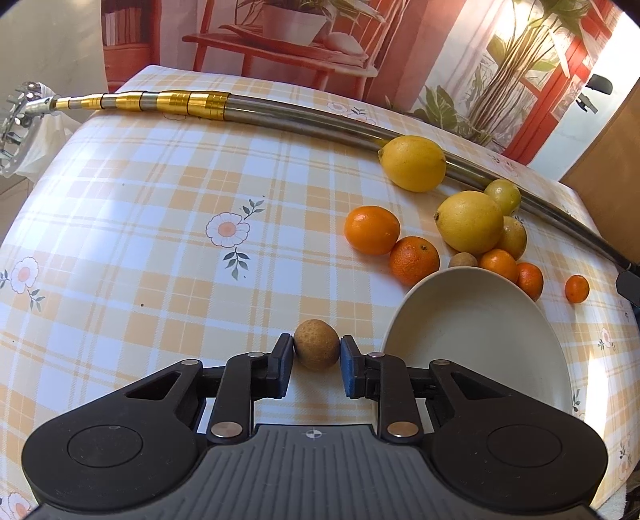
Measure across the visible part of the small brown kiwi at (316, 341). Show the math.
Physical size ≈ 2.6 cm
Edges: (316, 319), (316, 370)
Size in pixels = 370 - 319 = 51 px
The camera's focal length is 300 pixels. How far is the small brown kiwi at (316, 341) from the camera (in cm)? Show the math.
Depth = focal length × physical size / size in pixels = 300 × 2.6 / 51 = 15.3 cm
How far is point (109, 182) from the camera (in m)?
0.202
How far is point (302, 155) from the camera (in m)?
0.268
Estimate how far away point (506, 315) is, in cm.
21.5
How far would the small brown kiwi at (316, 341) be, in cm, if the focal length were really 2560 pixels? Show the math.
Depth = focal length × physical size / size in pixels = 2560 × 2.6 / 51 = 130.5 cm
